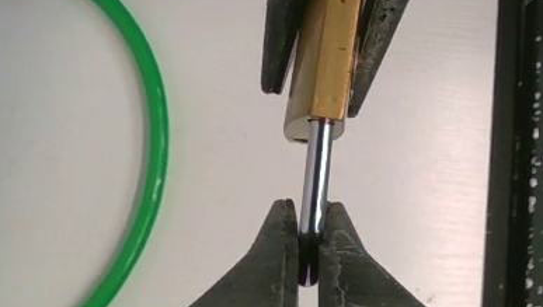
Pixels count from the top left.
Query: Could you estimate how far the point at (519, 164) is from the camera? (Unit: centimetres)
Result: I'd say 40.1 cm.
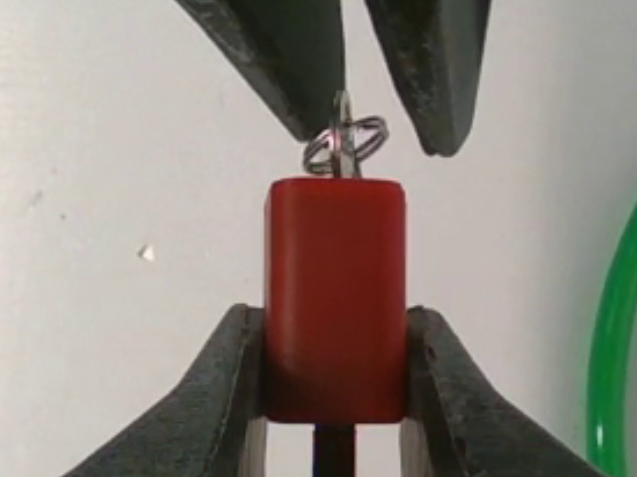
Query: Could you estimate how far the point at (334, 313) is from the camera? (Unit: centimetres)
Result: I'd say 12.2 cm.
